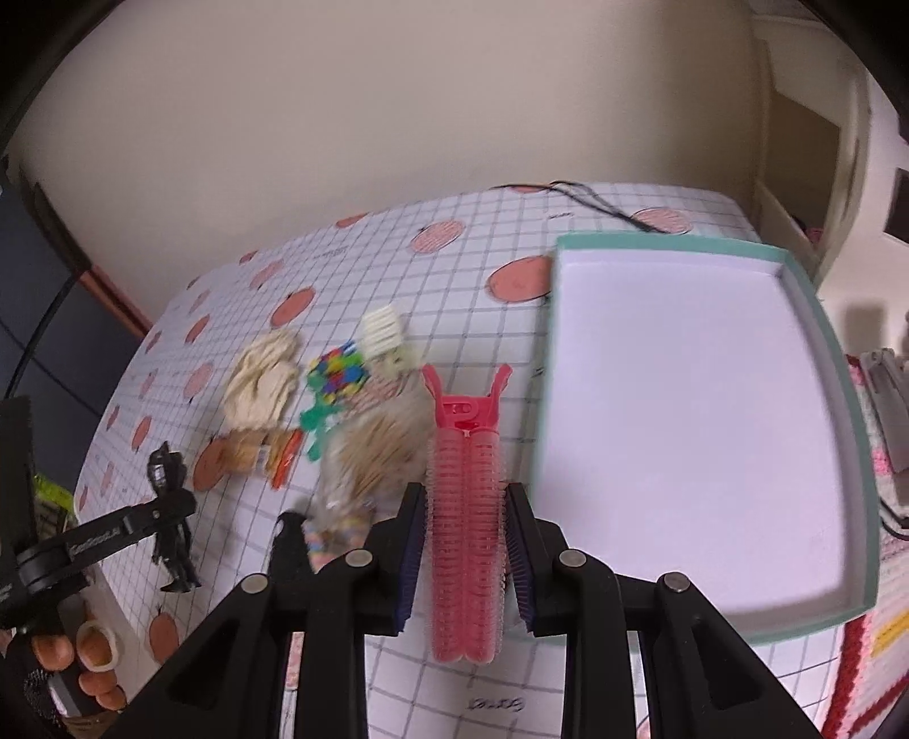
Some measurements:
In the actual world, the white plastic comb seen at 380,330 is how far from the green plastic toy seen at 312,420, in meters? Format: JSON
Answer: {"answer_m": 0.093}
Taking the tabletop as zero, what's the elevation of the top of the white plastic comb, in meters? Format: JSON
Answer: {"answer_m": 0.046}
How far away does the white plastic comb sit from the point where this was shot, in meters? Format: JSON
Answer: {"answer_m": 0.245}
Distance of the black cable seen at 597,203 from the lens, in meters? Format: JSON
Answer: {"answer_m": 0.338}
